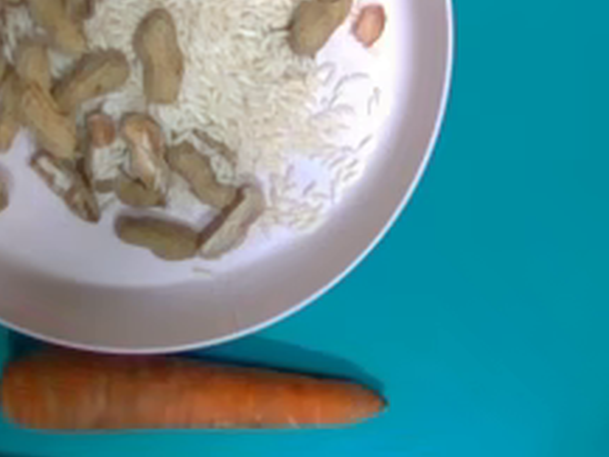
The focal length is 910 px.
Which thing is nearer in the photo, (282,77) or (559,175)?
(282,77)

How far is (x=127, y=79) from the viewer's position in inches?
10.49

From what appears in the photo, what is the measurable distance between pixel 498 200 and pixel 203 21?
0.118 metres

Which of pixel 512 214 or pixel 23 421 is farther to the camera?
pixel 512 214

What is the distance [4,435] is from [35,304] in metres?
0.060

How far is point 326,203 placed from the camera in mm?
298

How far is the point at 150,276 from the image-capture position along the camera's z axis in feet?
0.974

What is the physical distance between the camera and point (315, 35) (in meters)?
0.273

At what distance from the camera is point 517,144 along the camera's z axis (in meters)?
0.309

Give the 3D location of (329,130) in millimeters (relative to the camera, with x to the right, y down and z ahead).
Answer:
(8, -31, 292)

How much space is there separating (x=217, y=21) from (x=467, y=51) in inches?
3.31

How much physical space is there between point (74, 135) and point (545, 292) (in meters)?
0.171

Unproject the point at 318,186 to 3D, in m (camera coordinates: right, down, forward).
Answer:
(0.004, -0.014, 0.297)

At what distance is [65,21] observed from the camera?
0.259 m

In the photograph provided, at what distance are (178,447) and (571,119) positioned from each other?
177mm

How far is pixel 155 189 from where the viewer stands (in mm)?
283

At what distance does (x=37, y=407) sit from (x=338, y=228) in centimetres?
11.1

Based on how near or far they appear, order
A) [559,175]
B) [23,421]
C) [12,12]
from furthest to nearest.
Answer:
[559,175] → [23,421] → [12,12]

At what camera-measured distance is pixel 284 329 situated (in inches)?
12.45

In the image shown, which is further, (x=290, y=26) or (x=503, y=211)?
(x=503, y=211)

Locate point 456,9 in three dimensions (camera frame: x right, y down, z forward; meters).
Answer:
(0.048, -0.070, 0.294)

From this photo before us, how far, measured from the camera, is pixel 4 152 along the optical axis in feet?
0.909

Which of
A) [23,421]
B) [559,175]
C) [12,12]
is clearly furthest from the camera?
[559,175]
